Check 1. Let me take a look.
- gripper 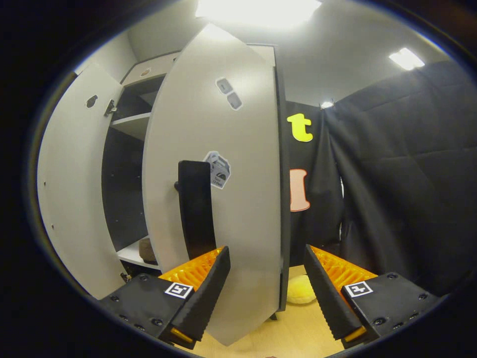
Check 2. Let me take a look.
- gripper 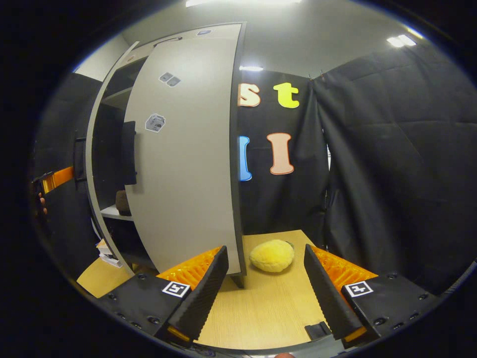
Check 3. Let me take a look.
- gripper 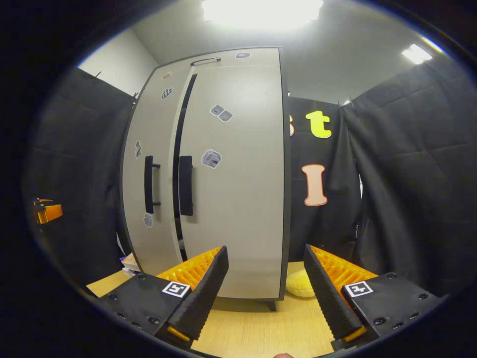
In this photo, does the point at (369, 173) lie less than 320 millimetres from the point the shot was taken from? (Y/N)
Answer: N
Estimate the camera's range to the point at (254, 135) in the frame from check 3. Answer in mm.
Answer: 311 millimetres
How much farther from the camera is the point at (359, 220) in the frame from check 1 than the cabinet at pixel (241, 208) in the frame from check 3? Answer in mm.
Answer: 413 millimetres
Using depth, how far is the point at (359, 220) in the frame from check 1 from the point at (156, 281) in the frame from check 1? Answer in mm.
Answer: 1029 millimetres
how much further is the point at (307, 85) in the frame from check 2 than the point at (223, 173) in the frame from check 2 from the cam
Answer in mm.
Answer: 659 millimetres
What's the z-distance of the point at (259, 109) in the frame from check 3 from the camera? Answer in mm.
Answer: 314 millimetres
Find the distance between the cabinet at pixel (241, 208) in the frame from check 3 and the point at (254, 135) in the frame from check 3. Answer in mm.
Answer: 169 millimetres
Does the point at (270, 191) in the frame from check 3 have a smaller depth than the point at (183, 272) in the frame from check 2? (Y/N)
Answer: N
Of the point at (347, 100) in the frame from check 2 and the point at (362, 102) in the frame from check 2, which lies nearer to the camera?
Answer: the point at (362, 102) in the frame from check 2
